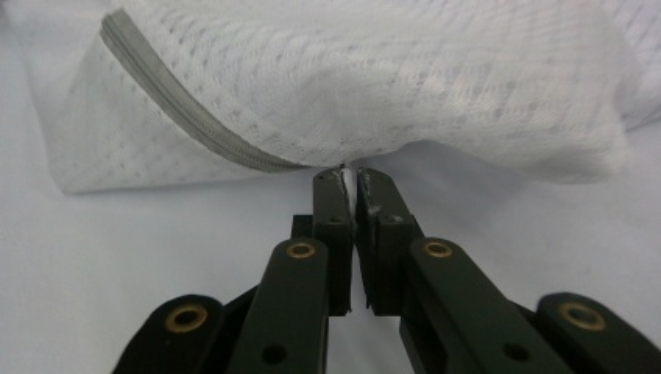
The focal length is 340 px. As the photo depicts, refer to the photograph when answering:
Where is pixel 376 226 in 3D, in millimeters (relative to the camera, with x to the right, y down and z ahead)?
(11, 9, 77)

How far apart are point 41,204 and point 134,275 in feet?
0.213

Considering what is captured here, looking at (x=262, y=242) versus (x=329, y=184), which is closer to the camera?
(x=329, y=184)

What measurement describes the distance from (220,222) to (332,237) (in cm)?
7.0

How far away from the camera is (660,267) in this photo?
102 mm

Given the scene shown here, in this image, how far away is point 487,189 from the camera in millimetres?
120

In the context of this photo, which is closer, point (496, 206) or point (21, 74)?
point (496, 206)

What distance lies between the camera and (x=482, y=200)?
0.389ft

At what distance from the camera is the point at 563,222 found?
11.1 centimetres

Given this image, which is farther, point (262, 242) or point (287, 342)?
point (262, 242)

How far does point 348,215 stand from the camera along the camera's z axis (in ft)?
0.261

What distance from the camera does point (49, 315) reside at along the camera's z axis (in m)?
0.126

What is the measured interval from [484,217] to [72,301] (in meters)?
0.153

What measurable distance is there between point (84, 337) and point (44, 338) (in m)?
0.017

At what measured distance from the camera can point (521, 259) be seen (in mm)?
108

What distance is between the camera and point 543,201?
115 millimetres

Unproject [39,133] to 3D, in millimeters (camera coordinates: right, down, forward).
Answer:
(-144, -27, 167)

